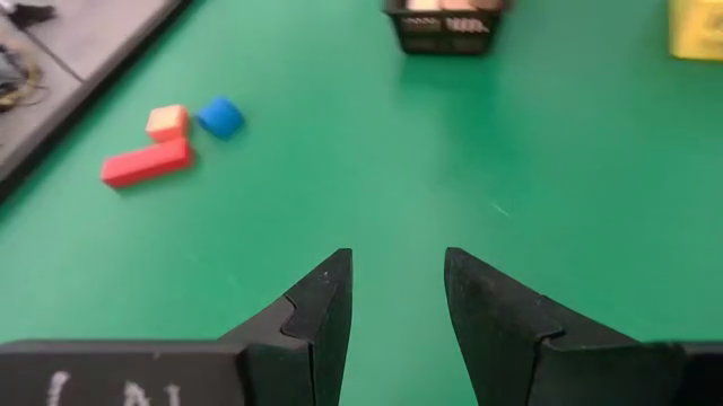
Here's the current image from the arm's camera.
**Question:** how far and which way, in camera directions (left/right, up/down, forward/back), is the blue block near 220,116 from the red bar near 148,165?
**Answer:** 5.6 cm right; 4.6 cm up; 1.7 cm forward

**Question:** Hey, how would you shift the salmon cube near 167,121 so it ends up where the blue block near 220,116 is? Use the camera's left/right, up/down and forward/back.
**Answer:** 5.4 cm right; 0.1 cm up; 1.0 cm back

